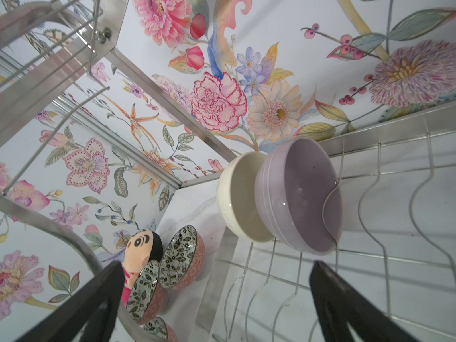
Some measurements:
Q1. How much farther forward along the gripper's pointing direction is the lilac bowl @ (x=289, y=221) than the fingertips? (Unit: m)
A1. 0.065 metres

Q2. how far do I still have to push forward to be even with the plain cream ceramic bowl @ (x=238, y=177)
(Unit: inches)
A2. 5.6 inches

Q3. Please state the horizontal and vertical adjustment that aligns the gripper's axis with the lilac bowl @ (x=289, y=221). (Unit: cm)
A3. 6.7 centimetres to the right; 3.1 centimetres down

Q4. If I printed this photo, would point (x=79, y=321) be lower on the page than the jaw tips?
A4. yes

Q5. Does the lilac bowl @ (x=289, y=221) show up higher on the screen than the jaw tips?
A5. yes

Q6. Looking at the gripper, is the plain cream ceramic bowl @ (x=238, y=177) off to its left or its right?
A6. right

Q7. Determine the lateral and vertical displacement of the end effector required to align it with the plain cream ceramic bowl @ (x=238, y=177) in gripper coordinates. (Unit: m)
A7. 0.032 metres to the right; 0.036 metres down

